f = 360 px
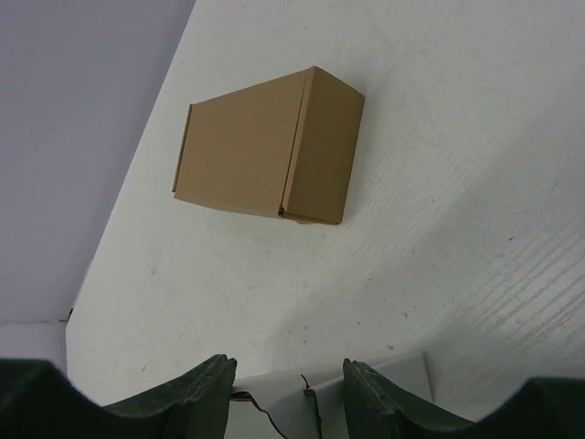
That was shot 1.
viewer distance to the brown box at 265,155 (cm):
24
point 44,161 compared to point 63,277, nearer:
point 44,161
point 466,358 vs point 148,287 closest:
point 466,358
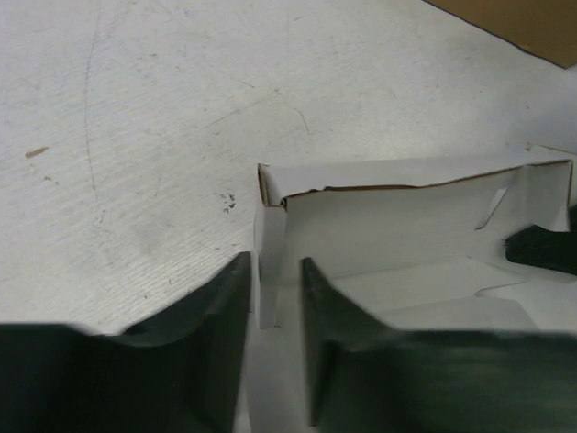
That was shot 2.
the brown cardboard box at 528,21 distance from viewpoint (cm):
26
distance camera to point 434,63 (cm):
26
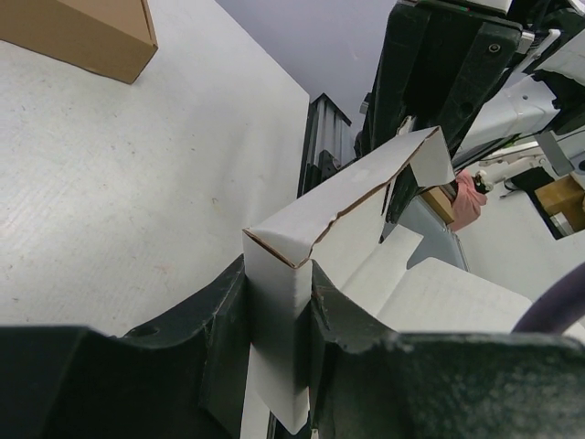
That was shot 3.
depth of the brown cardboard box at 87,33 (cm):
29
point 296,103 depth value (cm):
64
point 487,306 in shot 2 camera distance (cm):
22
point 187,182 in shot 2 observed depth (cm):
21
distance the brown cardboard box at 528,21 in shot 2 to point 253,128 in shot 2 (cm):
21
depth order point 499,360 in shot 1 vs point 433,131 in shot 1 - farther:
point 433,131 in shot 1
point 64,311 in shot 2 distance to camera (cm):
19
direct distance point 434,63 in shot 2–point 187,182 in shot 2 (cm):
19
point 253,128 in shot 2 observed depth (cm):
23
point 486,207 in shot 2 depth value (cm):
22
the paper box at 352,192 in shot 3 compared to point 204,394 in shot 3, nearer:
point 204,394 in shot 3
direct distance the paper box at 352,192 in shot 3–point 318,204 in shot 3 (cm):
2
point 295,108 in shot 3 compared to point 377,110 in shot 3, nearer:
point 377,110 in shot 3
